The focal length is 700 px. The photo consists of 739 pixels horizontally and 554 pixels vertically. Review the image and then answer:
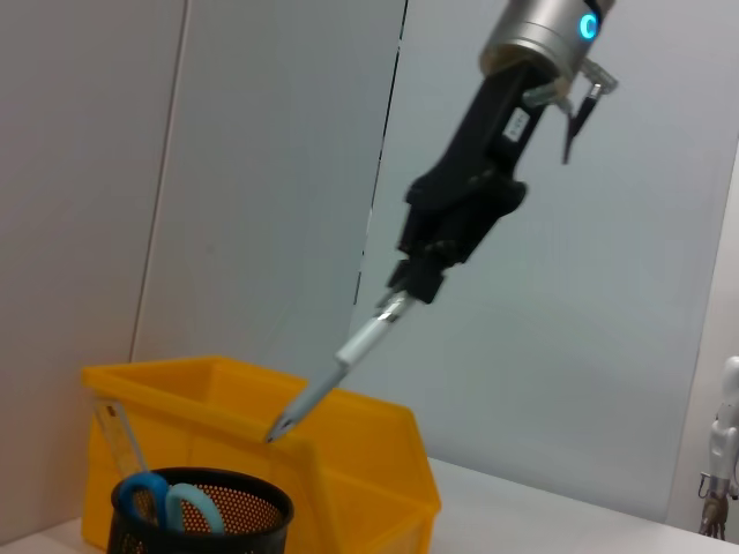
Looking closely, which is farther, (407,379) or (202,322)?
(407,379)

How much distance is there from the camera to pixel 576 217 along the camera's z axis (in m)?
0.806

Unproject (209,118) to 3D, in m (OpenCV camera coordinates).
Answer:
(-0.124, -0.133, 0.579)

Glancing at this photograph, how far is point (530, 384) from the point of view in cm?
81.9

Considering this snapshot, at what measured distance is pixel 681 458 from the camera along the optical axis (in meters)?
2.328

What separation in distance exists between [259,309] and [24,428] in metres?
0.273

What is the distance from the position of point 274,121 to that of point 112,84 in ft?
0.676

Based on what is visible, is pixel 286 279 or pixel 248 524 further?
pixel 286 279

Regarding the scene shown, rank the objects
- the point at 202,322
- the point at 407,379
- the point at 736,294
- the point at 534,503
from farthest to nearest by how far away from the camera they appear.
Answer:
the point at 736,294 → the point at 407,379 → the point at 534,503 → the point at 202,322

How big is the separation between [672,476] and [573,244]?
0.271 m

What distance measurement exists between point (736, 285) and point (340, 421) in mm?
2140

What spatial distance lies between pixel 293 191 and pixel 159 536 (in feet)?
1.556

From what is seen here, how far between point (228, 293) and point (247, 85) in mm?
186

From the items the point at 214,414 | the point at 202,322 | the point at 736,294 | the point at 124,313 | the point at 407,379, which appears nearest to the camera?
the point at 214,414

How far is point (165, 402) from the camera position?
1.449 feet

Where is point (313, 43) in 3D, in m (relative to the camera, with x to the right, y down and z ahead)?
(-0.048, -0.237, 0.707)

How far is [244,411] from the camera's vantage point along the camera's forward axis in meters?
0.571

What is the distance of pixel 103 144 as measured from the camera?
1.580 ft

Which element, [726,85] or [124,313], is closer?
[124,313]

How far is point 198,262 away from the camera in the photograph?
599mm

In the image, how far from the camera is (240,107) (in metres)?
0.615

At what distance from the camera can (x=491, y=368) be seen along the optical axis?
837mm

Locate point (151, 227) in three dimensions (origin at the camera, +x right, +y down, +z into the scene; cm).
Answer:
(-16.0, -4.0, 54.1)
